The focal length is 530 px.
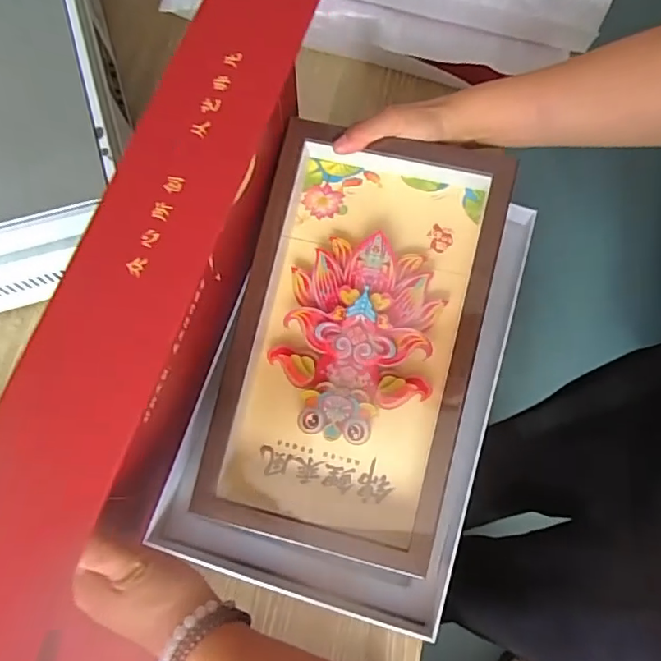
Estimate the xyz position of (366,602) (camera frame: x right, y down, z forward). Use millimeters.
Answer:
(31, 232, 454)

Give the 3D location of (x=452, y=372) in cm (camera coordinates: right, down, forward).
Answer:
(10.7, 3.7, 46.3)

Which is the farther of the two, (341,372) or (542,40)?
(542,40)

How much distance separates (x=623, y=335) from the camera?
0.703 meters

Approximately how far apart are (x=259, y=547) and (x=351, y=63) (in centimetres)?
55.6

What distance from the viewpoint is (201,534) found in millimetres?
462

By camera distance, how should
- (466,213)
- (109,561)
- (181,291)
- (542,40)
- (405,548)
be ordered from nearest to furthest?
1. (181,291)
2. (109,561)
3. (405,548)
4. (466,213)
5. (542,40)

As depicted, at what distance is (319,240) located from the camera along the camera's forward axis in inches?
19.49

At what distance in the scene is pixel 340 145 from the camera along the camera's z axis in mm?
456

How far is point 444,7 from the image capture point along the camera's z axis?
0.553 meters

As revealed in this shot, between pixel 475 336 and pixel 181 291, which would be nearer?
pixel 181 291

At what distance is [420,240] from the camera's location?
48.6cm

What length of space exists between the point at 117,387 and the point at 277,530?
10.83 inches

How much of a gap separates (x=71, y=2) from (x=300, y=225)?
11.59 inches

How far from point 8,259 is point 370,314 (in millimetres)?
319

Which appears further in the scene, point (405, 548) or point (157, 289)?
point (405, 548)

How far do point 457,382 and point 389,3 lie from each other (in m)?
0.413

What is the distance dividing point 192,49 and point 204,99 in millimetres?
33

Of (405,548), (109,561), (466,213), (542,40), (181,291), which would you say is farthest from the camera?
(542,40)

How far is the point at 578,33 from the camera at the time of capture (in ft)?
1.735

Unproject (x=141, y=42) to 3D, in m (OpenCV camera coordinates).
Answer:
(-0.227, -0.348, 0.656)

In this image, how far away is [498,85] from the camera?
433 millimetres

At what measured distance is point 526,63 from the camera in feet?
1.826
